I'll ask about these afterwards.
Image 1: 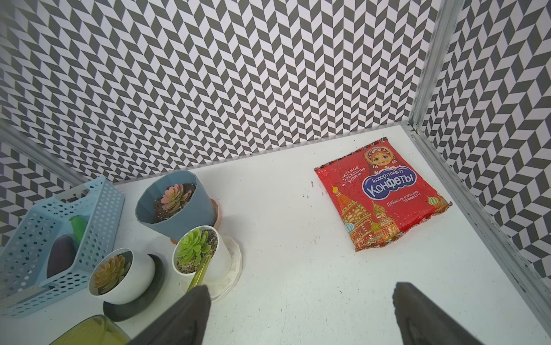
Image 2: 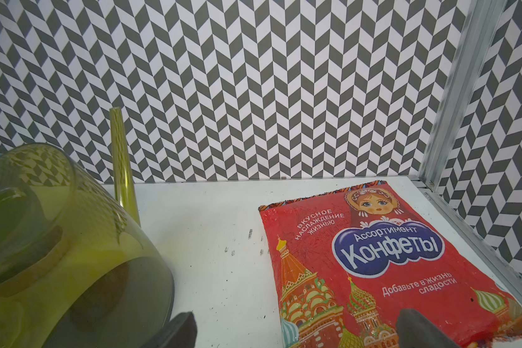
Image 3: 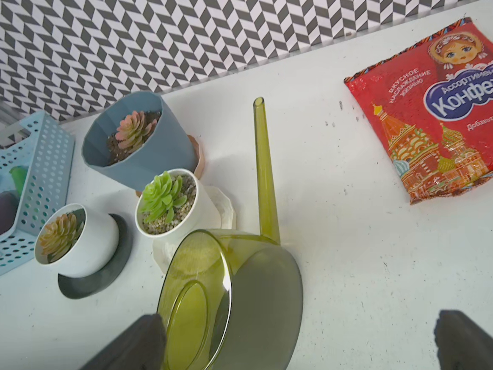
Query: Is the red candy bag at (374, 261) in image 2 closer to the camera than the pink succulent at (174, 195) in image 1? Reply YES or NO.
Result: YES.
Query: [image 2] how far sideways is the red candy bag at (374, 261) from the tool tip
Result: Right 8.5 cm.
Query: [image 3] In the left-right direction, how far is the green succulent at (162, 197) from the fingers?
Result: Left 15.8 cm.
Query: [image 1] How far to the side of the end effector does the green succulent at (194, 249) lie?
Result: Left 18.9 cm.
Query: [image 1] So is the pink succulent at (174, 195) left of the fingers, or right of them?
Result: Left.
